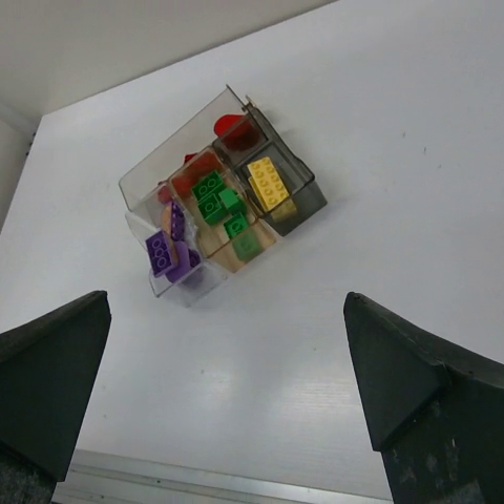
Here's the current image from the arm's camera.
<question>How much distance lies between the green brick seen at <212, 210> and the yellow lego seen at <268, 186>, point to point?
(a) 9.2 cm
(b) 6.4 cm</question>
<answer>a</answer>
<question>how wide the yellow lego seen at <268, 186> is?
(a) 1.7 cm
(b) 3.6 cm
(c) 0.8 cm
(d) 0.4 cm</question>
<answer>b</answer>
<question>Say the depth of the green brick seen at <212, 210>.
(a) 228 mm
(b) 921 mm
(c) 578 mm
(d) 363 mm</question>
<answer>c</answer>
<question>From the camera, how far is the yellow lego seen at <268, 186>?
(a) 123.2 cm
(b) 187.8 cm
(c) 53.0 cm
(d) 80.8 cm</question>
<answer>c</answer>
